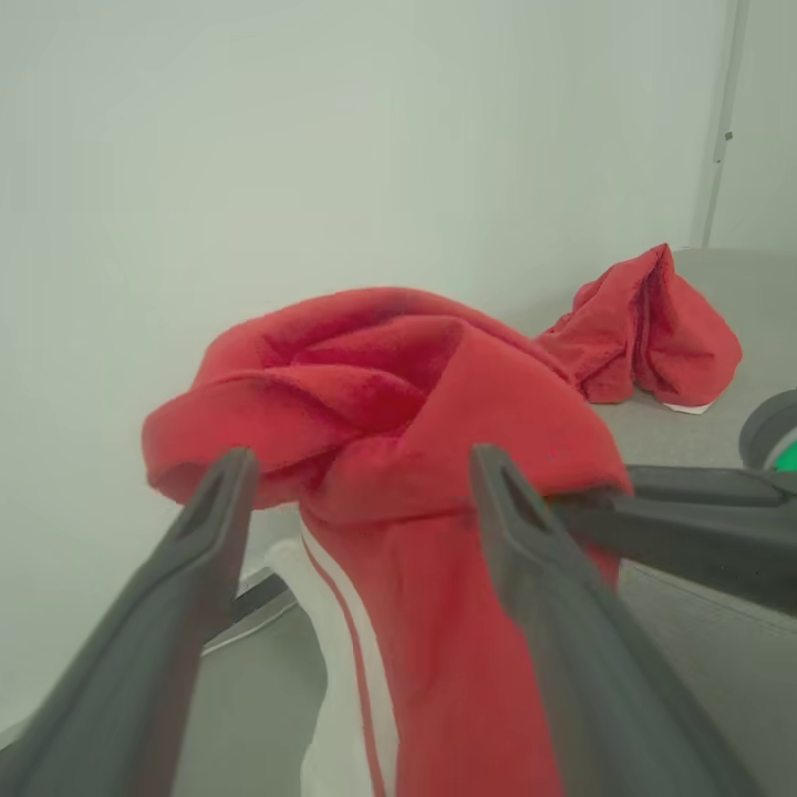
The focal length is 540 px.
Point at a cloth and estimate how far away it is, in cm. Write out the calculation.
Pixel: (643, 335)
Edges: (593, 281), (693, 413)
Apparent size = √((693 − 593)² + (413 − 281)²) = 166 px
Physical size ≈ 15.2 cm
Distance from the camera = focal length × physical size ÷ apparent size = 540 × 15.2 ÷ 166 = 49.4 cm
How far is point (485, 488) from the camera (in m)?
0.093
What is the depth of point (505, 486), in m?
0.091
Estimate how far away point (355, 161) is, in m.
0.687
